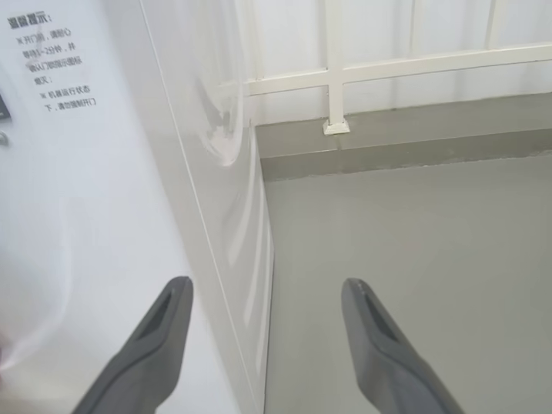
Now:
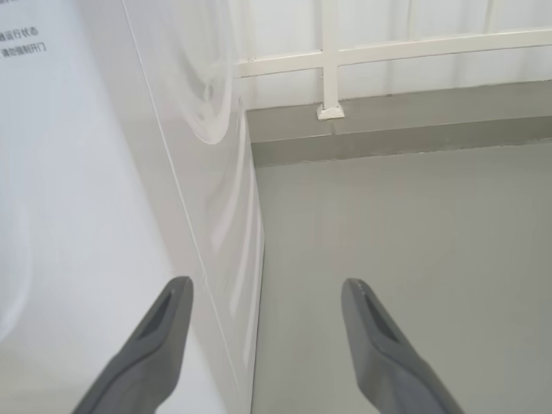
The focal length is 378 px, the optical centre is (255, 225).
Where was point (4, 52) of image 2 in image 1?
[60, 105]
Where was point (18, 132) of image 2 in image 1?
[68, 169]
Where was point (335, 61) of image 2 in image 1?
[340, 79]
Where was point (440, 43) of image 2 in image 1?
[442, 60]
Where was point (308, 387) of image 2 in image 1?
[318, 394]
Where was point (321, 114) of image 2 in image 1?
[327, 129]
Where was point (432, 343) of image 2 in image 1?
[437, 351]
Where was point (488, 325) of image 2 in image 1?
[491, 334]
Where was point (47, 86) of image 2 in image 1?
[95, 132]
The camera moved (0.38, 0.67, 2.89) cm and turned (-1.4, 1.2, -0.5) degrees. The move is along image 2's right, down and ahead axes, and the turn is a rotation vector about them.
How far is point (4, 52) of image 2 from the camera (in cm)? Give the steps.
In image 1: (60, 105)
Lens distortion: too large to triangulate
Depth ≈ 15.2 cm
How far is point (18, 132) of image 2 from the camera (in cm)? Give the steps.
In image 1: (68, 169)
Lens distortion: small
With the camera's turn undone = (68, 169) rotated by (1.4, -1.2, 0.5) degrees = (58, 157)
Shift in x = 58 - 18 = 40 px
Pixels from centre = 58 - 255 = -197 px
Depth = (focal length · move right - pixels from centre · move ahead) / shift = (378 · 0.38 - (-197) · 2.89) / 40 = (143.64 - (-569.33)) / 40 = 712.97 / 40 = 17.8 cm
